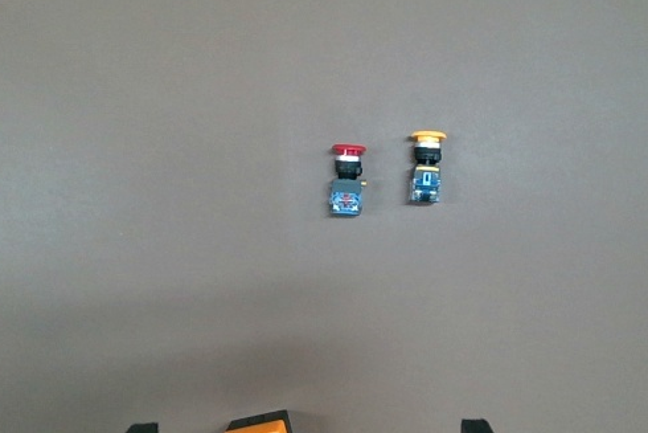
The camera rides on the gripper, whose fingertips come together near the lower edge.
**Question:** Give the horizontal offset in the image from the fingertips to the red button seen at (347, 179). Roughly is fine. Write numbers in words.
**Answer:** two centimetres right

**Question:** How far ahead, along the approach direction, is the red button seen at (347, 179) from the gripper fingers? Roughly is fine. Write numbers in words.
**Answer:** forty-two centimetres

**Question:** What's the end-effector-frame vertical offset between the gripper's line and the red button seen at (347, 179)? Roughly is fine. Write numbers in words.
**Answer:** eight centimetres up

